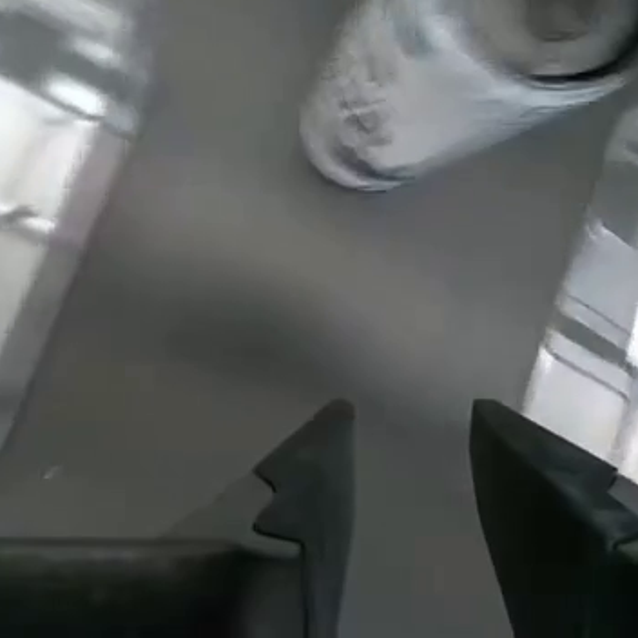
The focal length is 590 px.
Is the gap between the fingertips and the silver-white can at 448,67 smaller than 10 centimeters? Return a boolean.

True

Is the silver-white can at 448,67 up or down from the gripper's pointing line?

Up

